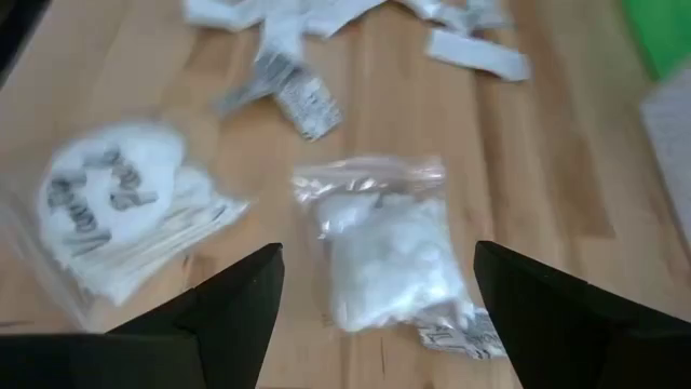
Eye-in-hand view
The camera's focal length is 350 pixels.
The width across the white packet at (370, 198) works out to 7cm.
The photo places the white packet at (370, 198) at a depth of 21cm.
